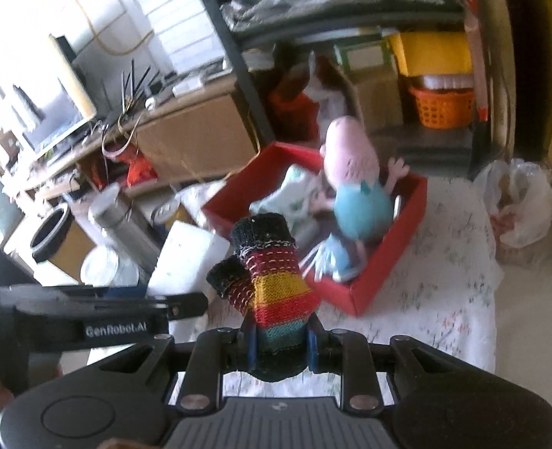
With the surface at [195, 242] as zero, what's the depth of the surface at [421, 104] (cm)?
44.4
For this image, determine the depth of the surface at [47, 228]. [cm]
93.3
I want the one farther from the camera, the surface at [257, 43] or the surface at [110, 213].
surface at [257, 43]
Camera-to-surface at [138, 94] range (cm)?
90.6
Straight-line distance, the surface at [110, 213] to the surface at [257, 43] (cm)?
48.6
How far does the camera sit from the surface at [162, 363] (cm)?
7.1
